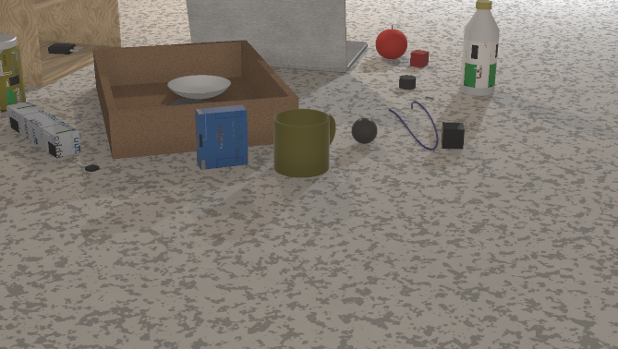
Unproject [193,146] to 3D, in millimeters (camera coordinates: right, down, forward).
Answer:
(-183, -45, 1419)

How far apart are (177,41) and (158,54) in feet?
1.164

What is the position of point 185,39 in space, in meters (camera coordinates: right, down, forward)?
(-0.292, -0.319, 2.104)

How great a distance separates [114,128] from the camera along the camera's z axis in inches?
54.02

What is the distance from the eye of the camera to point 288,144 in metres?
1.309

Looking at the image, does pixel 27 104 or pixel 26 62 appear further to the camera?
pixel 26 62

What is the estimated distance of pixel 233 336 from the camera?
3.047 feet

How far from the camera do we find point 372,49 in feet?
6.656

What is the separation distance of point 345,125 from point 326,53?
330mm

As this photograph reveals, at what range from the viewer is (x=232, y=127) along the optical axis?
52.81 inches

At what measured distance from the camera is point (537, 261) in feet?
3.556

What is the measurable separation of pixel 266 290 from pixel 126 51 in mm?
851

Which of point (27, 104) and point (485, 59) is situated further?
point (485, 59)

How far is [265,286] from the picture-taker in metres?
1.025

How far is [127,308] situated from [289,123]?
0.484 metres

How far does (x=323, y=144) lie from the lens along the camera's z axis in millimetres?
1322
